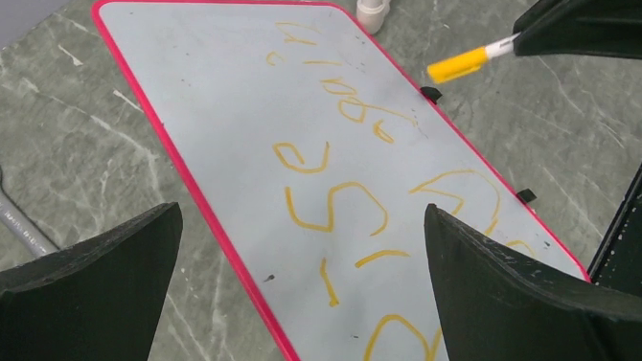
- Is the marker near 465,63 less than 30 cm away from the gripper tips or not? (Y/N)
- Y.
